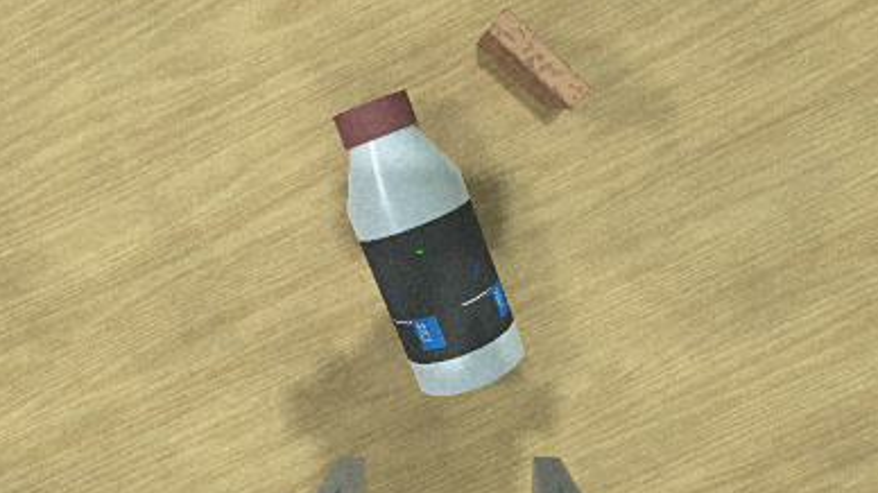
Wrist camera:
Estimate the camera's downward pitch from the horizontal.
79 deg
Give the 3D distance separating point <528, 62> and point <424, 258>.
7.8 cm
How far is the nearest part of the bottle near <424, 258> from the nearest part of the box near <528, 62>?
3.4 cm
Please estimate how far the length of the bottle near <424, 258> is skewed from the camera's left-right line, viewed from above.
69 deg
